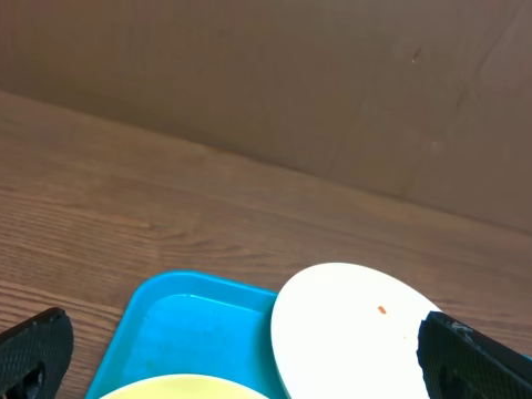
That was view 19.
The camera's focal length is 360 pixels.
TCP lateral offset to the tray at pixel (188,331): 44 mm left
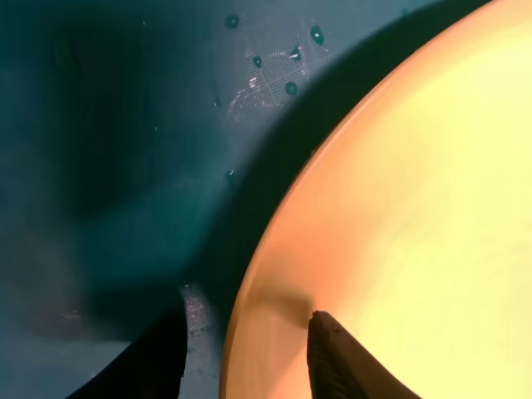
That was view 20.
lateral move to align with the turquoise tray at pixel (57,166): 41 mm left
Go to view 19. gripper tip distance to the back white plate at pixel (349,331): 254 mm
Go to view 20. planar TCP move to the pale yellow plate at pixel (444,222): 57 mm right, 22 mm up
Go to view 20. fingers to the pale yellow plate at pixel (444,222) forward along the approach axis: 18 mm
